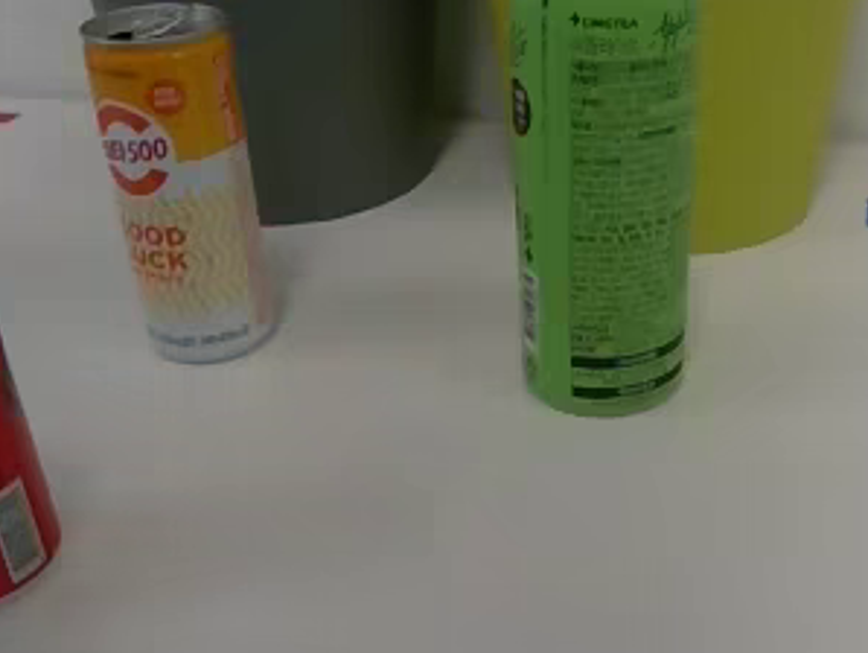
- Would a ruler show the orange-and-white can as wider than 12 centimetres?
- No
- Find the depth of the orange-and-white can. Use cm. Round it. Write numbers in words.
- Forty-one centimetres
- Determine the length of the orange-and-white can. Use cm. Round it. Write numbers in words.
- Fourteen centimetres
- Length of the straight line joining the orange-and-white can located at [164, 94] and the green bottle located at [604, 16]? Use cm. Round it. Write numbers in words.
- Seventeen centimetres
